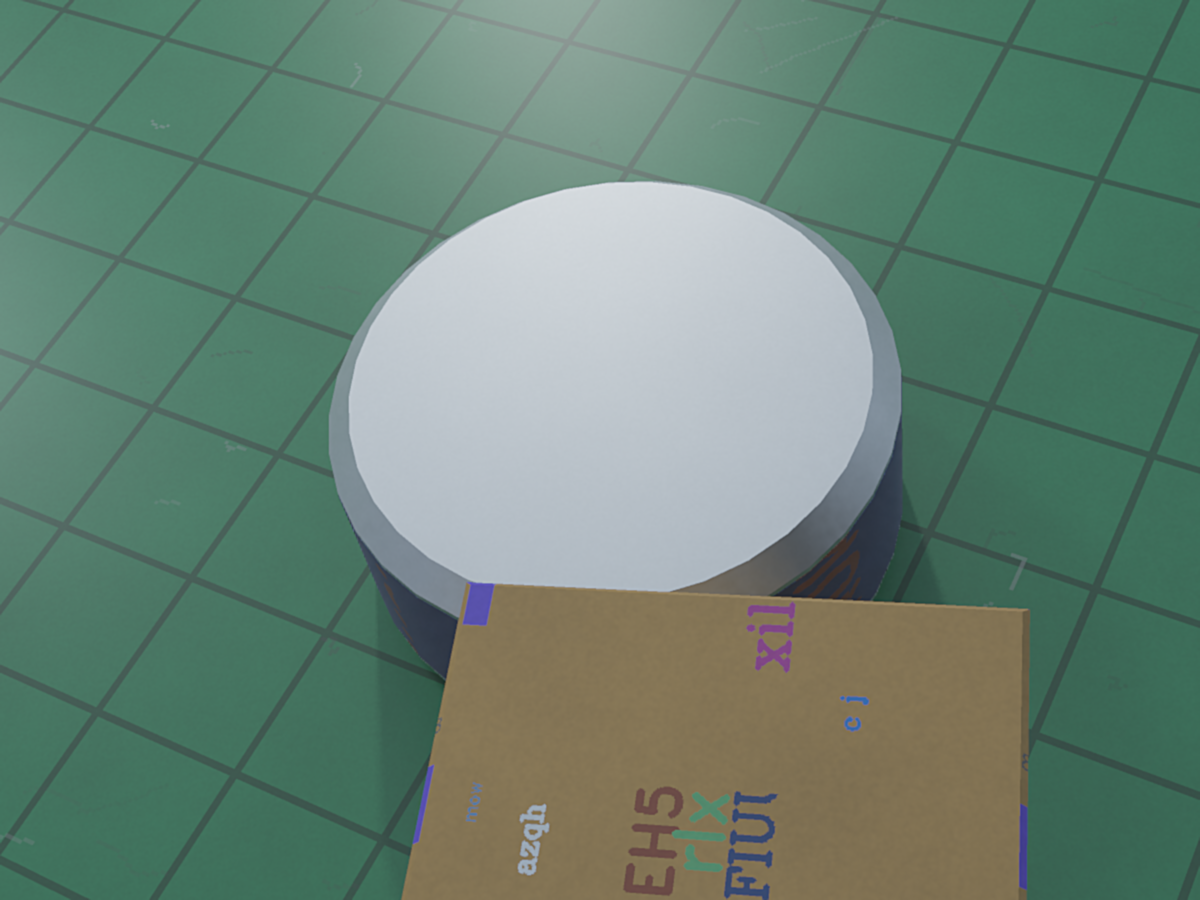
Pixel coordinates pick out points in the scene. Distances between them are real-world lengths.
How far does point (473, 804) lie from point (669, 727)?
0.02m

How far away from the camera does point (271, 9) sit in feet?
1.29

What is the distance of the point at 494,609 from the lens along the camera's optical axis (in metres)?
0.22

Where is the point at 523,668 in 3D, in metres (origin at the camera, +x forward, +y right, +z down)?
(0.212, -0.008, 0.024)

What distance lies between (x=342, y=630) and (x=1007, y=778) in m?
0.14

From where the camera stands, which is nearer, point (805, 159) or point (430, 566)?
point (430, 566)

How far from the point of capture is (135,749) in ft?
0.97

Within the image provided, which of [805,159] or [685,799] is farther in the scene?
[805,159]

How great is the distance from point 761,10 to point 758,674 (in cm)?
20.0

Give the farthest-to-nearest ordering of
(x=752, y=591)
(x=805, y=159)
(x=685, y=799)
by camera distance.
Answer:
(x=805, y=159), (x=752, y=591), (x=685, y=799)

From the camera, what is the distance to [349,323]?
1.122ft

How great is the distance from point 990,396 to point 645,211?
2.54 inches

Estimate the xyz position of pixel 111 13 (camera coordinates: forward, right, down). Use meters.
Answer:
(0.400, -0.101, -0.090)

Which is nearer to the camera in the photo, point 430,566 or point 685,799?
point 685,799

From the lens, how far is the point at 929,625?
0.683 ft

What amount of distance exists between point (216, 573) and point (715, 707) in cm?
13.2

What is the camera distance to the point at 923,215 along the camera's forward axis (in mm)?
339

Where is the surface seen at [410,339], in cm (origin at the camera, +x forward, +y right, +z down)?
(29.2, -2.9, -1.7)

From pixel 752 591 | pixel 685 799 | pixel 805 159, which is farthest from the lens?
pixel 805 159

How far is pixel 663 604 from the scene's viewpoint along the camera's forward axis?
214 mm

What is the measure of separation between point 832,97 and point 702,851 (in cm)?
19.7

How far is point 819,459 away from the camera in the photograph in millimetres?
269

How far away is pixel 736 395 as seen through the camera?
278 millimetres
